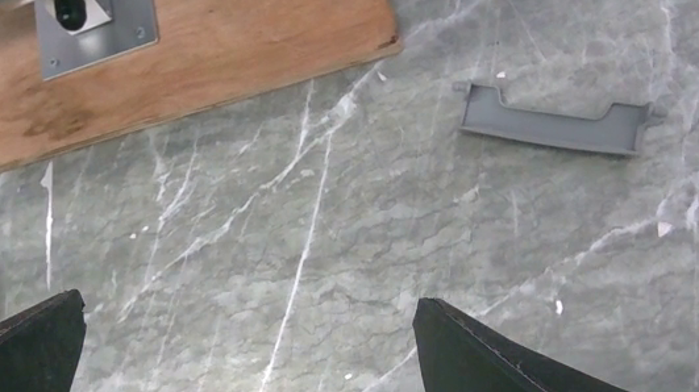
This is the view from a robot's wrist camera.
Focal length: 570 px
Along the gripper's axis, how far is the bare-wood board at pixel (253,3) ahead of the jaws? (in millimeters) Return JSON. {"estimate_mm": 321}
